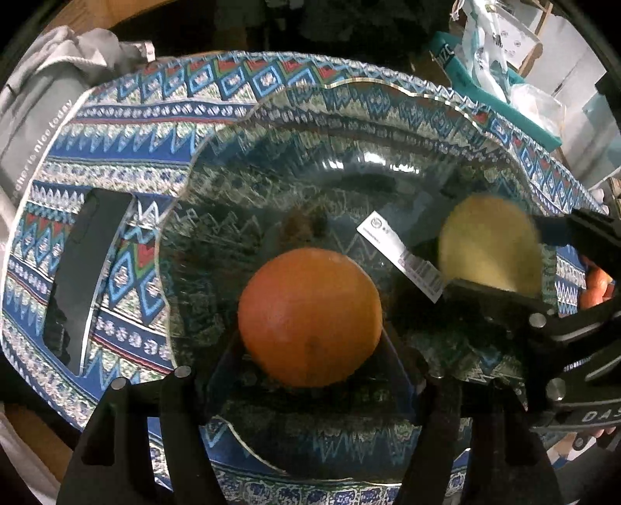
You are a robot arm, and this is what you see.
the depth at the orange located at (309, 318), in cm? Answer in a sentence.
The distance between the lens and the orange located at (309, 318) is 8.3 cm.

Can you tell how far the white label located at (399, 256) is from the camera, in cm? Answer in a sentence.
The estimated depth of the white label located at (399, 256) from the camera is 15.2 cm.

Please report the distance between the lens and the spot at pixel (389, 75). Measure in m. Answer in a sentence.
Seen from the camera, the spot at pixel (389, 75) lies at a depth of 0.184 m.

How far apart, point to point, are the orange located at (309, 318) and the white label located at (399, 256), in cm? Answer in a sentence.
The actual distance between the orange located at (309, 318) and the white label located at (399, 256) is close to 9.5 cm.

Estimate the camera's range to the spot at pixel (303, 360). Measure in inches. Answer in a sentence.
The spot at pixel (303, 360) is at a depth of 3.3 in.

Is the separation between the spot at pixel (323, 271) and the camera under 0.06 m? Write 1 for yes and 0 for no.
0

